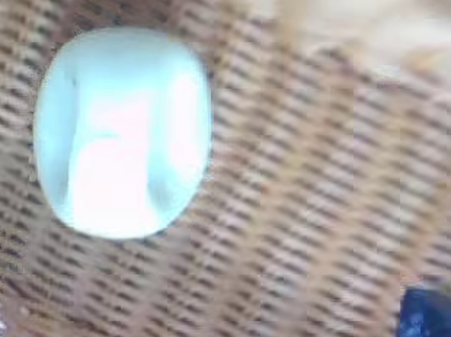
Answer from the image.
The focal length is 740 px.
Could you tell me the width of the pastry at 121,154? 2.2 inches
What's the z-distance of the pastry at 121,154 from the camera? 8.1 inches
